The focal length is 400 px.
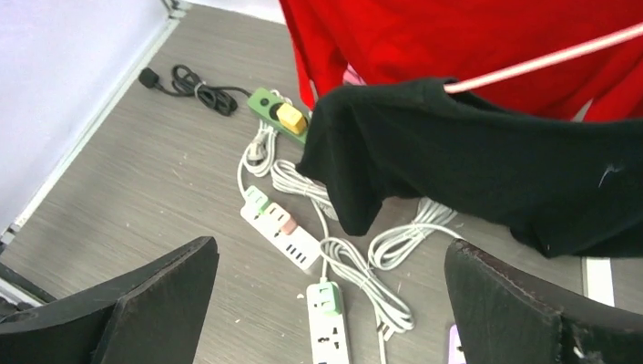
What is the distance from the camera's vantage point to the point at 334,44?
53.1cm

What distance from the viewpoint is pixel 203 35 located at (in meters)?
0.92

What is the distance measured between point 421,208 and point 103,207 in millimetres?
600

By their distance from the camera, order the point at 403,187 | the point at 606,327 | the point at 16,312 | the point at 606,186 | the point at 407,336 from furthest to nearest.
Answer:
1. the point at 16,312
2. the point at 407,336
3. the point at 403,187
4. the point at 606,186
5. the point at 606,327

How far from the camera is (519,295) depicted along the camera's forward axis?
8.5 cm

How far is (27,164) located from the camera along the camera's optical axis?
0.85 metres

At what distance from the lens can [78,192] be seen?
801 mm

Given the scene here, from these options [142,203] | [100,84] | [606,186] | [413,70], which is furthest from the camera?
[100,84]

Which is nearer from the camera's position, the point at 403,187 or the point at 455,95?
the point at 455,95

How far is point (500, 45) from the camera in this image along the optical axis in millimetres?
425

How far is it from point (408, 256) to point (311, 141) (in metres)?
0.29

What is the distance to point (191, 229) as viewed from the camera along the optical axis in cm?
70.9

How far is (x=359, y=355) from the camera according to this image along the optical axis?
21.85 inches

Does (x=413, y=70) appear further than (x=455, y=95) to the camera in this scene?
Yes

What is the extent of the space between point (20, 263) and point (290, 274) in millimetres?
540

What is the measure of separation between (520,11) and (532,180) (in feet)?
0.56

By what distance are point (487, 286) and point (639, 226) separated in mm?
345

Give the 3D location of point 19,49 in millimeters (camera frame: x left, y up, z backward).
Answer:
(573, 250, -774)

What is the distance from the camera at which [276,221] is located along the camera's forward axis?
2.095ft

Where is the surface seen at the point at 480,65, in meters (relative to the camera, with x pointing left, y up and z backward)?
(-0.187, 0.137, -0.460)

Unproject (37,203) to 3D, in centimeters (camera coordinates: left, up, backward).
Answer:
(57.5, -4.5, -81.3)

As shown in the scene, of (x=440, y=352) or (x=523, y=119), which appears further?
(x=440, y=352)

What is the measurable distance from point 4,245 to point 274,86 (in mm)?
629
